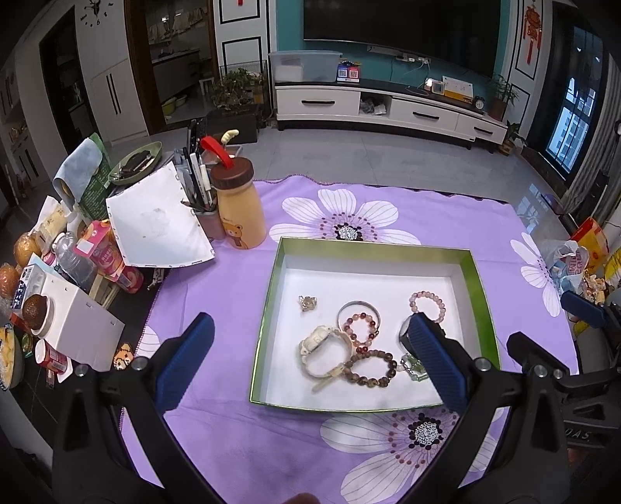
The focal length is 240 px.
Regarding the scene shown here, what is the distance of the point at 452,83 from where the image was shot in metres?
1.434

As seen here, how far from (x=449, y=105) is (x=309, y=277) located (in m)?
1.872

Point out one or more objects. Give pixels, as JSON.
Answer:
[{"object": "white watch", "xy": [322, 347]}]

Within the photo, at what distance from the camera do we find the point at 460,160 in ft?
5.053

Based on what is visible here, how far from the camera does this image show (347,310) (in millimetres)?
318

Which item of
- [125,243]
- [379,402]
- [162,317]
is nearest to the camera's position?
[379,402]

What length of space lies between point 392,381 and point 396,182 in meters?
1.243

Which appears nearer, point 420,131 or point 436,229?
point 436,229

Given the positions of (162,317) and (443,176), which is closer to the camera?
(162,317)

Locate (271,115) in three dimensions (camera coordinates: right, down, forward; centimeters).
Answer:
(-30.9, -104.5, 169.4)

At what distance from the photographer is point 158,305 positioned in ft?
1.021

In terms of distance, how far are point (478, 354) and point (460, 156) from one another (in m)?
1.928

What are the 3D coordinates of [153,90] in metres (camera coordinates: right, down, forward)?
(-1.634, -1.620, 1.668)

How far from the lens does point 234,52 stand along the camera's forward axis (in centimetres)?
135.8

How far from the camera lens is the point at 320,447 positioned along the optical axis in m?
0.201

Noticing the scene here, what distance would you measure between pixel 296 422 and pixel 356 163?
141.2cm

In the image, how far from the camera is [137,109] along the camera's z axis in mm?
1636

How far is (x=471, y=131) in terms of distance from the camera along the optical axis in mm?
1518
